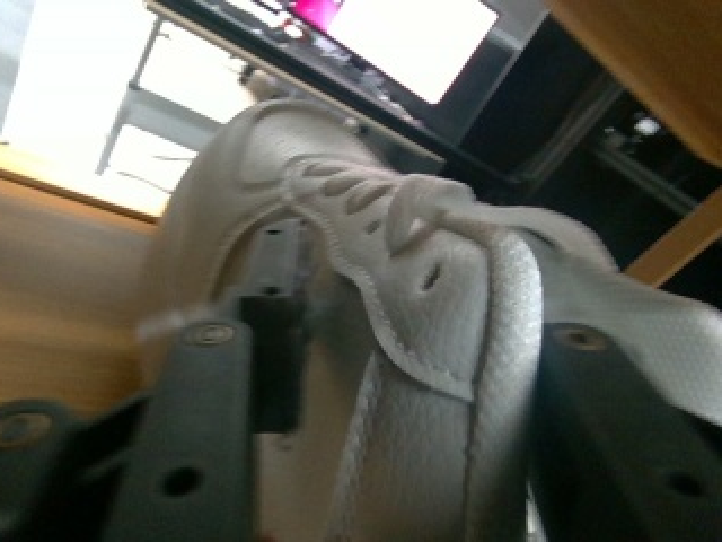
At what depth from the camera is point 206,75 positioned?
175.6cm

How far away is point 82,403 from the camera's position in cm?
14.2

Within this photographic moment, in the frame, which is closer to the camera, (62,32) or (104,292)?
(104,292)

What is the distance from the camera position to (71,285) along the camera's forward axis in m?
0.172

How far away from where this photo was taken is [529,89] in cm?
144.8

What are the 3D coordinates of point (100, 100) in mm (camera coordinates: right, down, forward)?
(-925, -605, 1674)

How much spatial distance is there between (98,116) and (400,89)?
1.082 metres

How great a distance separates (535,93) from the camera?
1440mm

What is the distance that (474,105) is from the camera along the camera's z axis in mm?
1514

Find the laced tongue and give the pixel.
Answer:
[576, 238]

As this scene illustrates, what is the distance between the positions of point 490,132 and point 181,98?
109.2 centimetres

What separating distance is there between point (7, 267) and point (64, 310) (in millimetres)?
25

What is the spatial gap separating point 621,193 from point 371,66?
798 millimetres

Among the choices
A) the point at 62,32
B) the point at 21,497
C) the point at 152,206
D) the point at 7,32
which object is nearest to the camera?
the point at 21,497

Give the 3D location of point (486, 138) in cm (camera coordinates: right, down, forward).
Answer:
(37.9, -40.2, 150.8)

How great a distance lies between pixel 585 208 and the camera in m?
1.319

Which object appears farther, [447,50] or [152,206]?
[447,50]

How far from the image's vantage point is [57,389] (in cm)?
14.0
